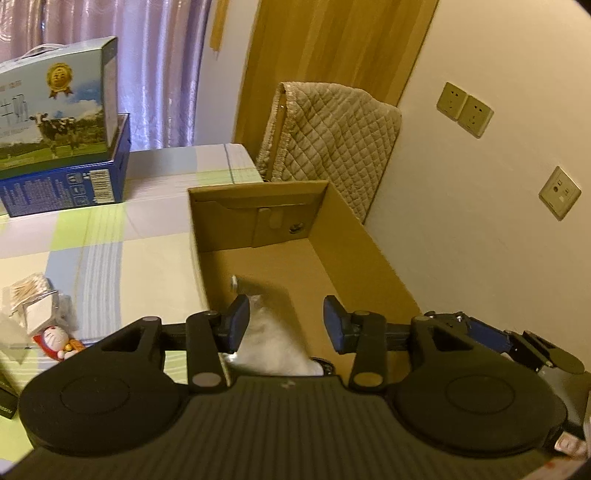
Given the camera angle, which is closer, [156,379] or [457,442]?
[457,442]

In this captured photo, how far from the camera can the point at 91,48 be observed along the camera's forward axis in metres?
0.25

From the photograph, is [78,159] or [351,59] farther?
[351,59]

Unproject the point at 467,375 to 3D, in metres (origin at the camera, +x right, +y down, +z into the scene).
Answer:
(0.046, 0.036, 0.053)

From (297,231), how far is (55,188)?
0.46 m

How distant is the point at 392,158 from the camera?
33.04 inches

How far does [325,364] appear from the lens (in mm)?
315

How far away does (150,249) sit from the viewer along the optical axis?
40.5 centimetres

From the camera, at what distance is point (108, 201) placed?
435 mm

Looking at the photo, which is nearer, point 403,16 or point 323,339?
point 323,339

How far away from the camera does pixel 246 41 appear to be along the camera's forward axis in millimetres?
523

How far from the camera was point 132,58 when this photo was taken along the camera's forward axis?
969mm

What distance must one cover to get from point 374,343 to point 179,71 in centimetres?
143.6

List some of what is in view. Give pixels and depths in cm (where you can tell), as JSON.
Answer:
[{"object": "open cardboard box", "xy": [355, 251], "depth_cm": 37.8}, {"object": "silver foil pouch", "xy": [270, 340]}, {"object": "cotton-swab pack", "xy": [33, 295]}]

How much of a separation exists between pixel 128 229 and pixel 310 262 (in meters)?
0.32

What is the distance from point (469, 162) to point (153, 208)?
0.75 meters

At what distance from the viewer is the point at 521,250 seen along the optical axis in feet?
1.59

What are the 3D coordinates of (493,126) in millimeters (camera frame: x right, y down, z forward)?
(505, -264, 502)
